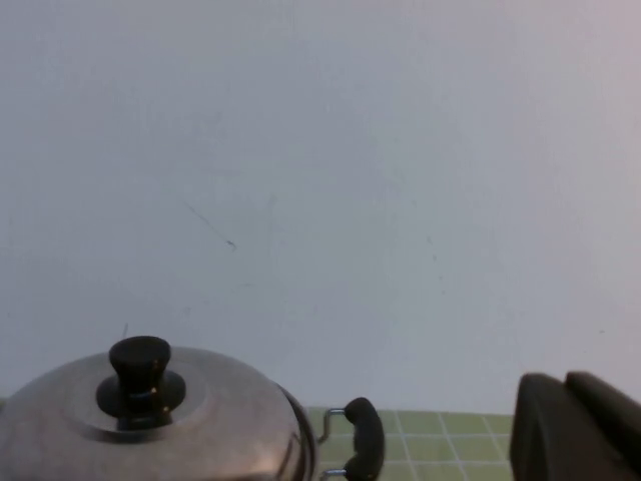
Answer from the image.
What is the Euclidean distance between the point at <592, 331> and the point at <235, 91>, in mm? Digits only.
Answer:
439
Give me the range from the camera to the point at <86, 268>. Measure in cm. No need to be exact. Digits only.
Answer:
60
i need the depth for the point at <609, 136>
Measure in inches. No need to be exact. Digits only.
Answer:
22
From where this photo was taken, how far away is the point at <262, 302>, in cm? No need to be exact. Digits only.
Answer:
61
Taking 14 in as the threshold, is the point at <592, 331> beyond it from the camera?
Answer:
Yes
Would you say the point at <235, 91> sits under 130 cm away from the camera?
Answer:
Yes
